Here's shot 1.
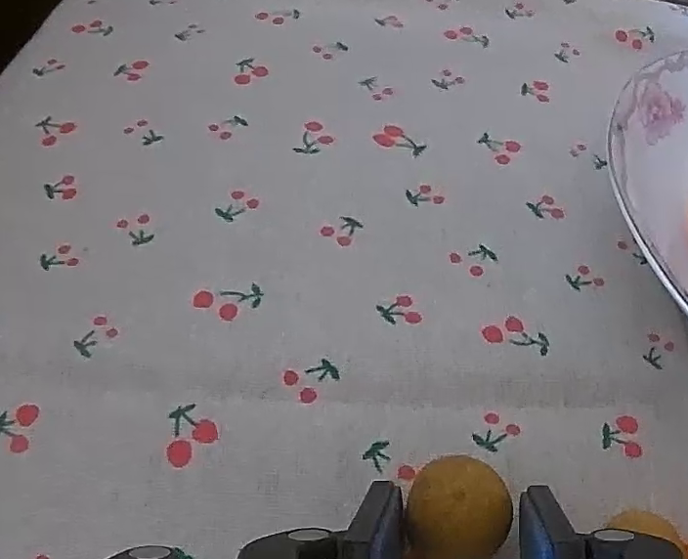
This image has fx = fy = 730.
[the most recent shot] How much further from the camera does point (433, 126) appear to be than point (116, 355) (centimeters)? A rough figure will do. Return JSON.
{"estimate_cm": 7}
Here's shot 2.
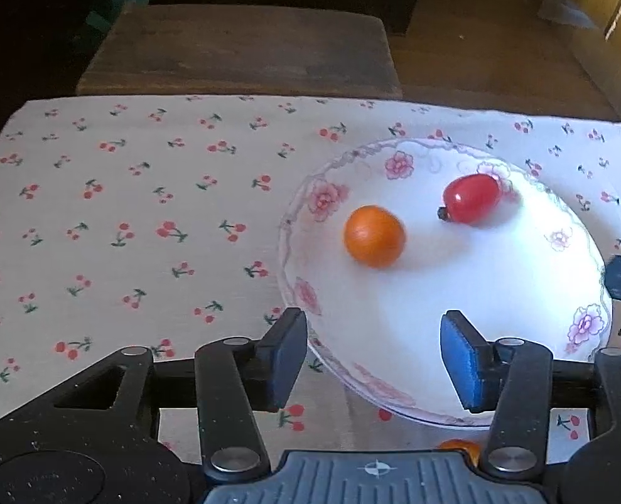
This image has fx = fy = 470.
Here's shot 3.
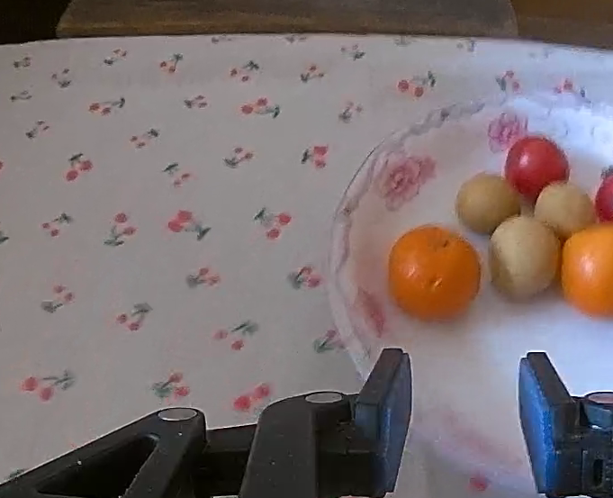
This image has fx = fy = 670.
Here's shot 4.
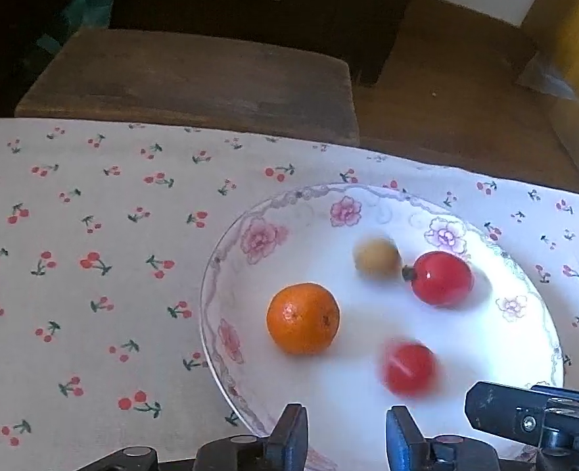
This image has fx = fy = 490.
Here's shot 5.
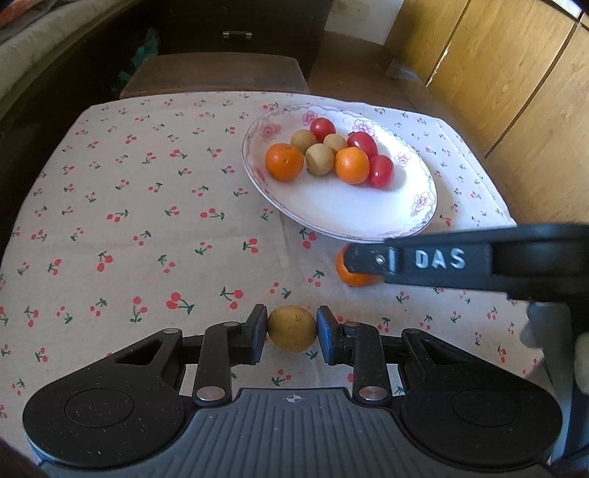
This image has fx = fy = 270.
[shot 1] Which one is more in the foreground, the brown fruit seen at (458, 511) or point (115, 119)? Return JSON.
{"estimate": "brown fruit seen at (458, 511)"}
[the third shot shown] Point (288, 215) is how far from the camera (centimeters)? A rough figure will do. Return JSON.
{"estimate_cm": 29}
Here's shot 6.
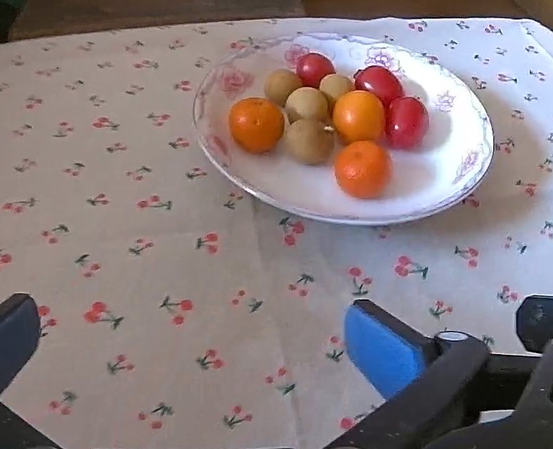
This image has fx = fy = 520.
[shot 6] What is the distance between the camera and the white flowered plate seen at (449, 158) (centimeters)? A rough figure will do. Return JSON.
{"estimate_cm": 32}
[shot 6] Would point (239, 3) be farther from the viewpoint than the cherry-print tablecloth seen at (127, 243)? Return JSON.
{"estimate": true}
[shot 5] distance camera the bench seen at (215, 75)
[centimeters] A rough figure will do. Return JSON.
{"estimate_cm": 34}
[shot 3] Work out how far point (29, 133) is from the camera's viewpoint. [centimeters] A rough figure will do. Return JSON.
{"estimate_cm": 32}
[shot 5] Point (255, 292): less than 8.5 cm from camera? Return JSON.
{"estimate": false}
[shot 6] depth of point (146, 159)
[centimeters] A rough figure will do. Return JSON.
{"estimate_cm": 32}
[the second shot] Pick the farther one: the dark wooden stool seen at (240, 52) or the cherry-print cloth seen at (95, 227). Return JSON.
{"estimate": "dark wooden stool"}
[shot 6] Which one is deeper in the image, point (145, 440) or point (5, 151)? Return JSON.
{"estimate": "point (5, 151)"}
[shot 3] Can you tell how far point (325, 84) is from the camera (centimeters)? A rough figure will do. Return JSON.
{"estimate_cm": 34}
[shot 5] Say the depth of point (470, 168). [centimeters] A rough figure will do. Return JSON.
{"estimate_cm": 34}
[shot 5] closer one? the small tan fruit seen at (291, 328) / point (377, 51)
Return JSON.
{"estimate": "small tan fruit seen at (291, 328)"}
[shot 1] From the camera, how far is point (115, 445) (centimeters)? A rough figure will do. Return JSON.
{"estimate_cm": 18}
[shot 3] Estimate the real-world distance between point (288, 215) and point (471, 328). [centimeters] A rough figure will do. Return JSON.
{"estimate_cm": 9}
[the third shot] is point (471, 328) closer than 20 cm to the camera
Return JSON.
{"estimate": false}
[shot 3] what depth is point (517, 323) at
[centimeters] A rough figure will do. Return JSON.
{"estimate_cm": 25}
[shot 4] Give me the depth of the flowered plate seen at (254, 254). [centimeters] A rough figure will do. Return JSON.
{"estimate_cm": 26}
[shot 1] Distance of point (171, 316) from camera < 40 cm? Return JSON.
{"estimate": true}
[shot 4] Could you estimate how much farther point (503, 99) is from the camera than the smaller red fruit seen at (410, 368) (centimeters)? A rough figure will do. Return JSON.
{"estimate_cm": 89}
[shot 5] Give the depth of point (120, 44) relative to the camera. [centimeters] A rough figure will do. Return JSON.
{"estimate_cm": 40}
